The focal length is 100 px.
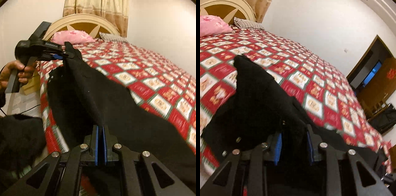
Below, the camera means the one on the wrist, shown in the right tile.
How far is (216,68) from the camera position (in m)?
0.240

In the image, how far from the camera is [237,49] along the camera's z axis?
1.336ft

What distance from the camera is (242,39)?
542 mm

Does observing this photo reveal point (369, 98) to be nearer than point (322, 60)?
No

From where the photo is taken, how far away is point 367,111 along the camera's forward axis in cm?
161.2

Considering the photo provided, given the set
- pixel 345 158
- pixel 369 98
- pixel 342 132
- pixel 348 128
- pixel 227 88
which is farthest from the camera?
pixel 369 98

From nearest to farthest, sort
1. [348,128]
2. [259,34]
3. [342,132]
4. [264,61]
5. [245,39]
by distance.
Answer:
[342,132], [348,128], [264,61], [245,39], [259,34]

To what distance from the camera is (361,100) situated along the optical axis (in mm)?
1896

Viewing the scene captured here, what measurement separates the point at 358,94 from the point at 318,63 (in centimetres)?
243.7

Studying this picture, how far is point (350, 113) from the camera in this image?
48.1 cm

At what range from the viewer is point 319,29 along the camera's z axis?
1.745m

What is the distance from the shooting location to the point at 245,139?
147mm

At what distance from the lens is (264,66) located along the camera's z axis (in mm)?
396

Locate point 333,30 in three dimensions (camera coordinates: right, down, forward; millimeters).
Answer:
(845, -1595, 1705)

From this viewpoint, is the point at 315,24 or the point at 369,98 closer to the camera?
the point at 315,24

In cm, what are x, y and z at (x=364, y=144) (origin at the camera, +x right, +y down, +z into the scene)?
(32.2, 21.4, 33.4)

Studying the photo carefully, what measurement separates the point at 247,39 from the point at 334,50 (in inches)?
80.11

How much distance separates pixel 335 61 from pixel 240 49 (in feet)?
7.338

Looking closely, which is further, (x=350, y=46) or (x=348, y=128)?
(x=350, y=46)

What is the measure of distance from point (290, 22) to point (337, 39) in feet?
3.807

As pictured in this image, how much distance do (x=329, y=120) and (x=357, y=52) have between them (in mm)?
2428

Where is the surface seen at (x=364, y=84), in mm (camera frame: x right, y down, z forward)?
(3170, -706, 3667)

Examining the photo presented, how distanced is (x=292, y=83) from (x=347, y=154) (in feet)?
1.173
